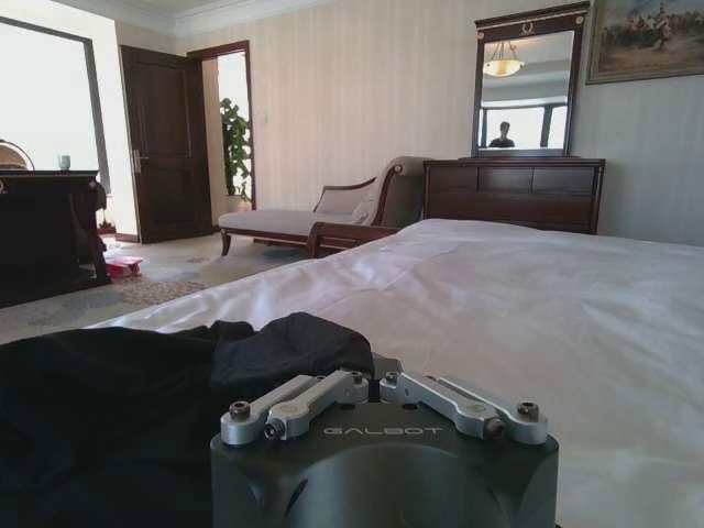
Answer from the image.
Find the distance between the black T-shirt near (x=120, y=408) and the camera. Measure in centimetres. 33.0 cm
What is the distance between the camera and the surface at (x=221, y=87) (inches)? 189.5 in
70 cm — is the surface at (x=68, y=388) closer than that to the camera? Yep
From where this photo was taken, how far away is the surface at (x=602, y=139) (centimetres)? 297.8 cm
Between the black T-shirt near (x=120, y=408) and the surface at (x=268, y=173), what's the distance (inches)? 173.7 in
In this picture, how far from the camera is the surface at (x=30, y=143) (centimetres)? 396.9 cm
